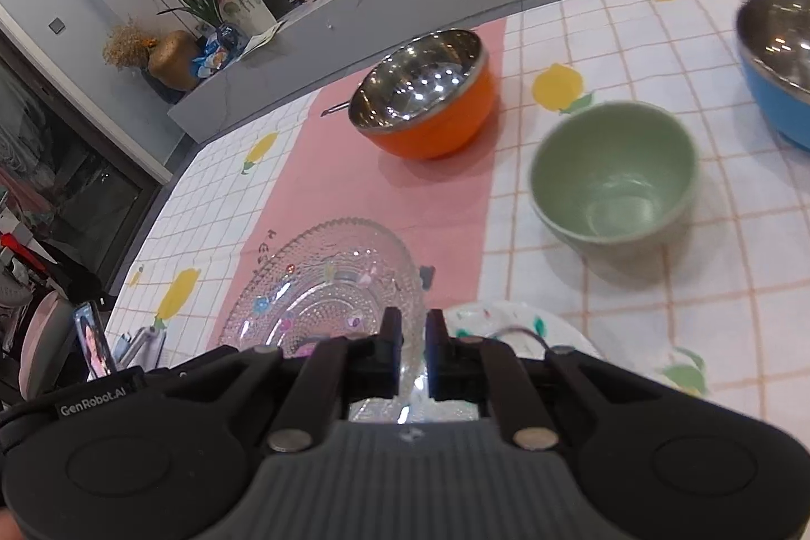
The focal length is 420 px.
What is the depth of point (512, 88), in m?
0.37
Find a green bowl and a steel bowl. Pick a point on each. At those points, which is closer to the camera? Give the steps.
Green bowl: at (614, 173), depth ≈ 24.2 cm
Steel bowl: at (418, 89), depth ≈ 36.8 cm
Compare the depths: 24.2 < 36.8
Answer: green bowl
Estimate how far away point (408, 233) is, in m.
0.33
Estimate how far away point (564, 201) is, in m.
0.24
